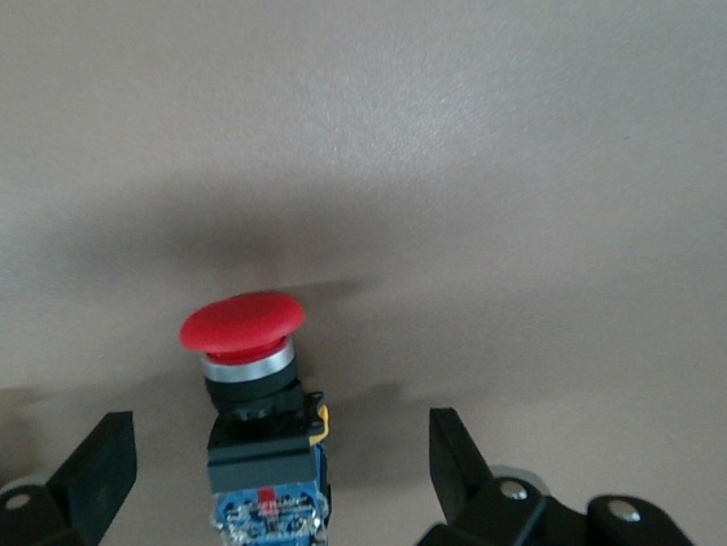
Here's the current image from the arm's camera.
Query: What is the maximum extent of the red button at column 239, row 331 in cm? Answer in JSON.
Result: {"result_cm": 4.0}
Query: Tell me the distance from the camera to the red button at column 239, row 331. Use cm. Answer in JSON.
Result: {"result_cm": 15.8}
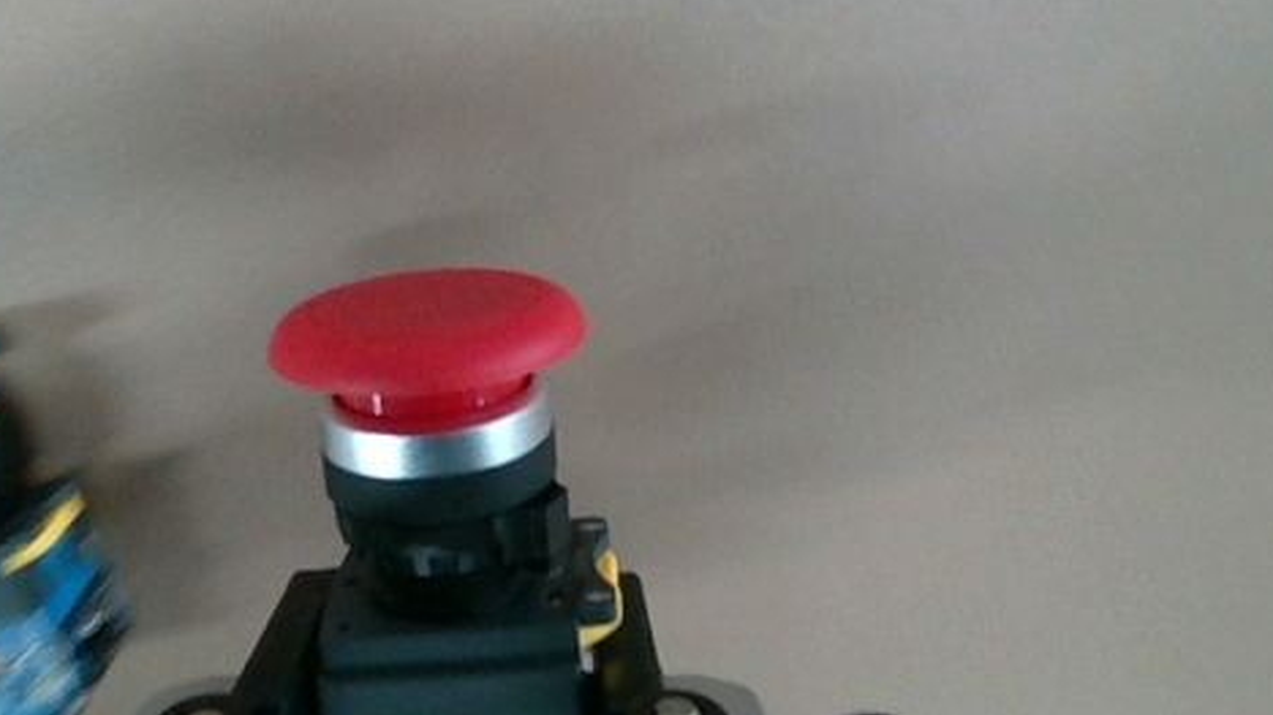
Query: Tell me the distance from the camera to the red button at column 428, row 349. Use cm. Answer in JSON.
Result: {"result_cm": 12.6}
